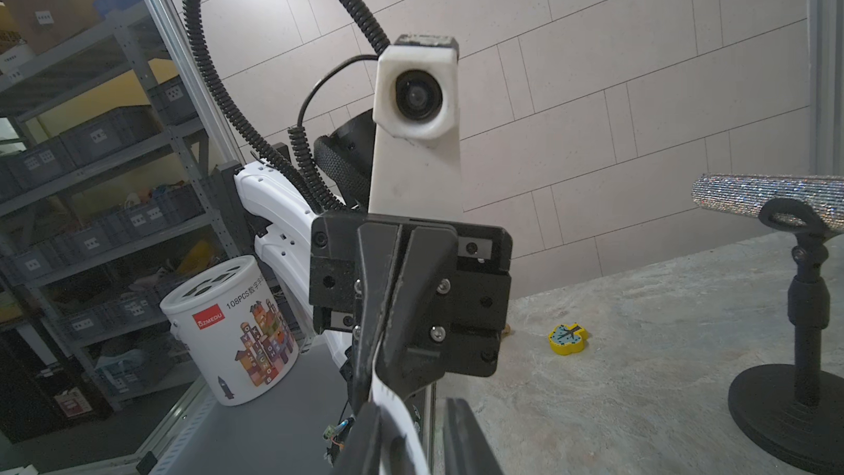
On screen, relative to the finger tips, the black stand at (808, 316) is higher.
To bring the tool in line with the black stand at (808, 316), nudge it right.
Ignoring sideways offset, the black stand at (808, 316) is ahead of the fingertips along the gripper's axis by 7 inches.
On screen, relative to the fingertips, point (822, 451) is lower.
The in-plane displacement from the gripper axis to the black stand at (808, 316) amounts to 13 inches to the right and 5 inches down.
